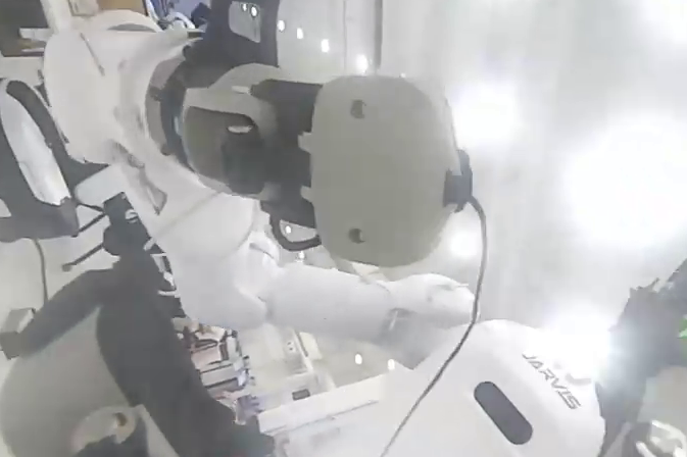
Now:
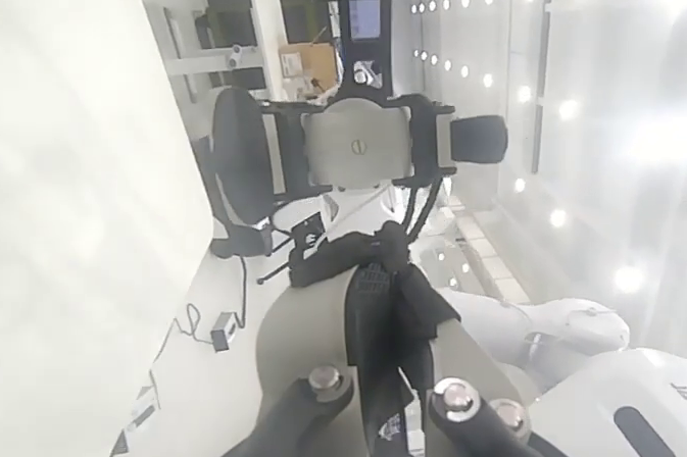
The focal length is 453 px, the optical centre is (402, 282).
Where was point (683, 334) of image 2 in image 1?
[510, 291]
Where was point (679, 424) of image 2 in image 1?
[532, 394]
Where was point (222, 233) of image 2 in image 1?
out of view
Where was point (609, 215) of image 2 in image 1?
hidden
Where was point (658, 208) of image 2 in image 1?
[487, 180]
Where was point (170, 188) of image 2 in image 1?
out of view
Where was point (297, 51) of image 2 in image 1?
out of view
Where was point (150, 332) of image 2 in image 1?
out of view
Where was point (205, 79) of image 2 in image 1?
out of view
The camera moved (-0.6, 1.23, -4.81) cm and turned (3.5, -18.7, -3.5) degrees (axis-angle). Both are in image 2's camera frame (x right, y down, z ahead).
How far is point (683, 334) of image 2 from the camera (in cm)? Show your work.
Same point in image 1: (510, 291)
Lens distortion: small
Corrected for the turn = (510, 291) rotated by (-3.5, 18.7, 3.5) degrees = (685, 335)
Parallax in x = 685 − 683 = 2 px, too small to triangulate
Depth ≈ 429.4 cm
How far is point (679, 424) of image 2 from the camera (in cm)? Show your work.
Same point in image 1: (532, 394)
Lens distortion: small
Corrected for the turn = (532, 394) rotated by (-3.5, 18.7, 3.5) degrees = (710, 460)
Parallax in y = 460 − 424 = 36 px
Pixels from centre = 460 − 282 = 178 px
Depth = (focal length × move down − pixels from centre × move ahead) / parallax = (453 × 1.23 − 178 × (-4.81)) / 36 = (557.19 − (-856.18)) / 36 = 1413.37 / 36 = 39.3 cm
